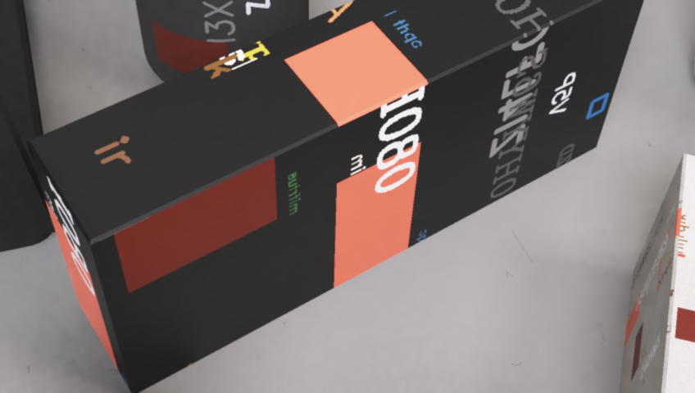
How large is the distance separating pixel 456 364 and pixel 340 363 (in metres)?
0.036

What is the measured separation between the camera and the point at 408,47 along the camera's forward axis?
0.308 m

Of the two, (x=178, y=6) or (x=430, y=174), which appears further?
(x=178, y=6)

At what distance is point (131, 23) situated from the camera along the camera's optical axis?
427 millimetres

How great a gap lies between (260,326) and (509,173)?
98 mm

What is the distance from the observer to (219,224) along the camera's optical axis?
29.2 cm

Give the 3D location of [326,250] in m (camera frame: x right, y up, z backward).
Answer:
(-0.006, -0.016, -0.335)

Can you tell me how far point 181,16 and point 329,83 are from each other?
0.088m

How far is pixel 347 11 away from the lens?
1.038 ft

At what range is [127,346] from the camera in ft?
1.014

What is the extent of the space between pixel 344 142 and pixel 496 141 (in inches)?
2.71

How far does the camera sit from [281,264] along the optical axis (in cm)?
32.5

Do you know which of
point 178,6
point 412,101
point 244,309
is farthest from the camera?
point 178,6

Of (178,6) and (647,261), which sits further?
(178,6)

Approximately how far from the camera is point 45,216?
0.342 m

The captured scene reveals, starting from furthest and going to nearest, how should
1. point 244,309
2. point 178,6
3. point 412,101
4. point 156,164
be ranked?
point 178,6, point 244,309, point 412,101, point 156,164

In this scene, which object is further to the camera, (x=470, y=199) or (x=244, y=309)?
(x=470, y=199)

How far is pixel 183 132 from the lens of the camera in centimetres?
28.8

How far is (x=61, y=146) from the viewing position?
0.930 ft

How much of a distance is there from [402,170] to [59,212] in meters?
0.100

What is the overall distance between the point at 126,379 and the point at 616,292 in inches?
6.24

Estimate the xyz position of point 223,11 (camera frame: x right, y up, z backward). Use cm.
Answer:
(-4.1, 6.1, -36.2)

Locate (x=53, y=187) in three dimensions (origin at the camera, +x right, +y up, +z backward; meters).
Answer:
(-0.074, 0.002, -0.277)
